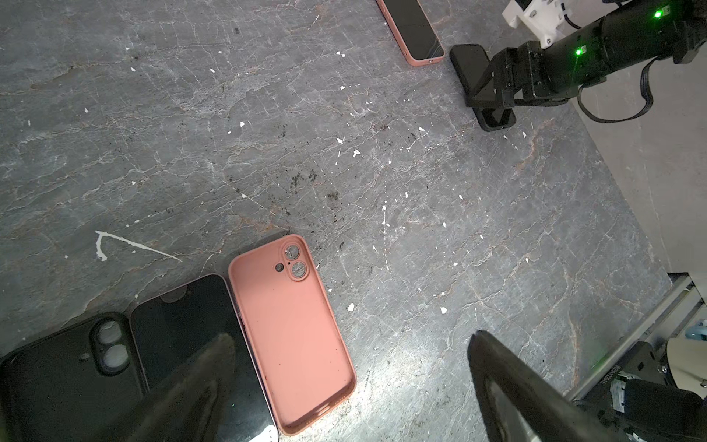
The breadth of the empty pink case is about 7.8 cm.
Seen from the camera, the empty pink case lies at a depth of 23.0 cm.
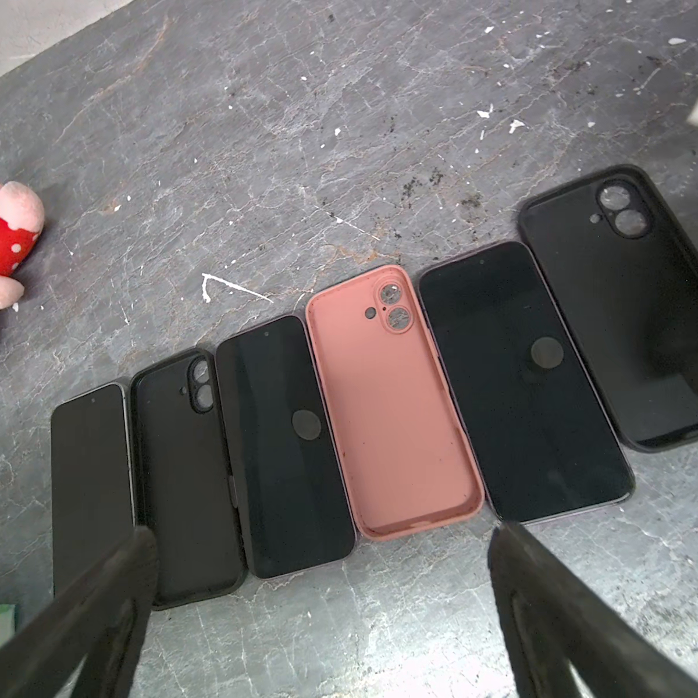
The breadth of the purple-edged phone is about 7.3 cm.
Seen from the camera, the black case lies at a depth of 22.7 cm.
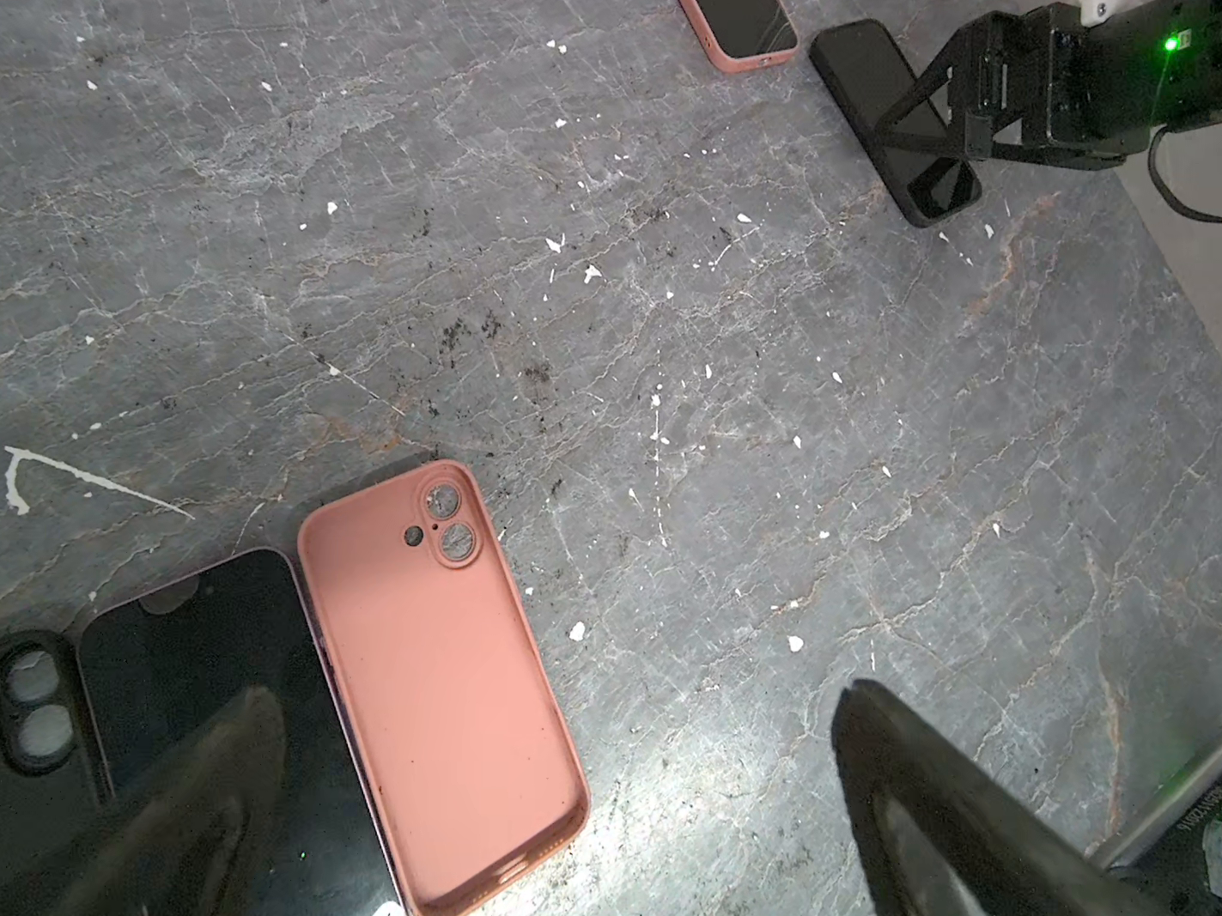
Seen from the camera, the empty pink case lies at a depth of 23.4 cm.
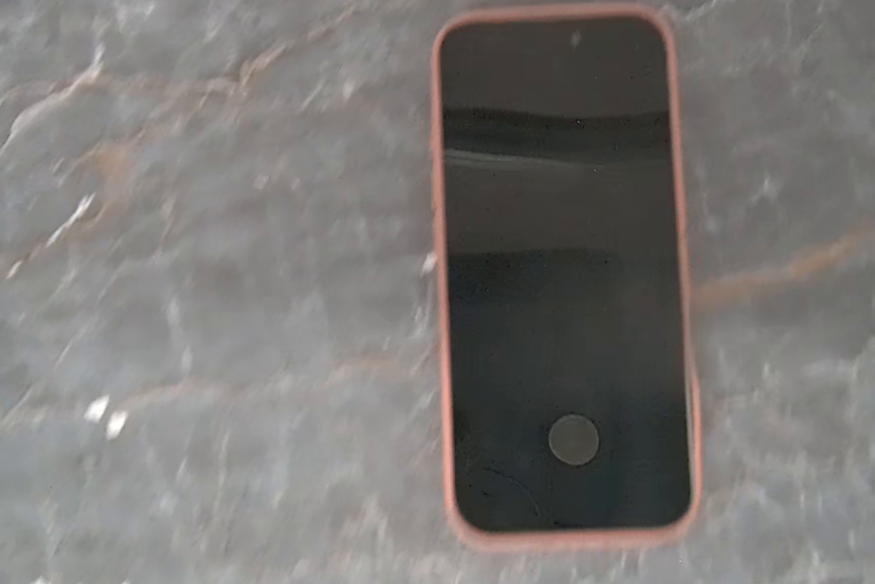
Seen from the camera, the cased phone lies at a depth of 20.8 cm.
